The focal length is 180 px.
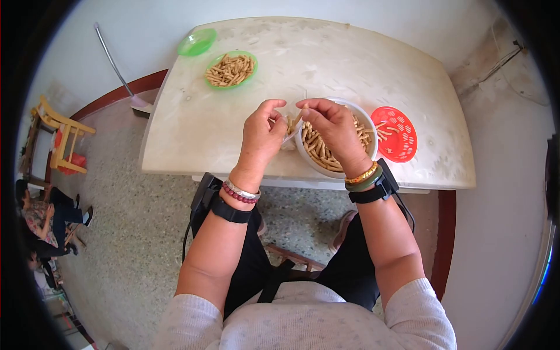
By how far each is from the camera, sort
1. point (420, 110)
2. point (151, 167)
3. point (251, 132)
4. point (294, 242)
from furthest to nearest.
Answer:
1. point (294, 242)
2. point (420, 110)
3. point (151, 167)
4. point (251, 132)

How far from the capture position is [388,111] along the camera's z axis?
1.434ft

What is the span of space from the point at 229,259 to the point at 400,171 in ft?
1.609

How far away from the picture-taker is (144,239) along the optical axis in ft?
2.562

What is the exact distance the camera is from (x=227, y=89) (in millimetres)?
473

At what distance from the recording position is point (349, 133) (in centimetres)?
25.3

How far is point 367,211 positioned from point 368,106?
1.177 feet

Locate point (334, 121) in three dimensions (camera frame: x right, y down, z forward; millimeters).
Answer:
(73, -89, 259)

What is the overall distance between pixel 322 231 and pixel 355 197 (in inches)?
23.49

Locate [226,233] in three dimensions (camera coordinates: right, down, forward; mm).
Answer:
(-94, 84, 261)

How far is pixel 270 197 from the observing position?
0.859 m

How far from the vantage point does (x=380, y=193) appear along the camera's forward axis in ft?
0.852

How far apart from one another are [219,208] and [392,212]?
0.276 m

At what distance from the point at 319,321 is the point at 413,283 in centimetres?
15.8

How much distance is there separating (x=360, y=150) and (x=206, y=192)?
25.2 cm

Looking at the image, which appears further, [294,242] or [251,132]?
[294,242]

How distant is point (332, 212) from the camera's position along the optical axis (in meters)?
0.874

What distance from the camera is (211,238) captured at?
0.252 meters

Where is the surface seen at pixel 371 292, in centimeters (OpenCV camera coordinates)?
(19.8, 26.4, 32.6)

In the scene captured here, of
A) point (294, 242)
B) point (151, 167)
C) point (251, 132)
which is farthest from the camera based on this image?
point (294, 242)

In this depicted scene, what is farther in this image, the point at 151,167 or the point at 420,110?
the point at 420,110

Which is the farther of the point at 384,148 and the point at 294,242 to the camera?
the point at 294,242

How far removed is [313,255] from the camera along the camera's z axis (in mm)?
835
